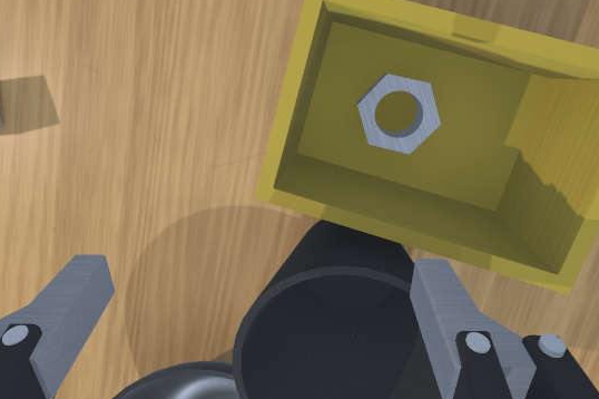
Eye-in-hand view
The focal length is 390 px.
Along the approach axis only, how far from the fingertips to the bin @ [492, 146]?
85 millimeters
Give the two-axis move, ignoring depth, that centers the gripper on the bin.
Right 101 millimeters, up 1 millimeter
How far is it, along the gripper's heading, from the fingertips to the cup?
53 millimeters
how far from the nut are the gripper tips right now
99 millimeters
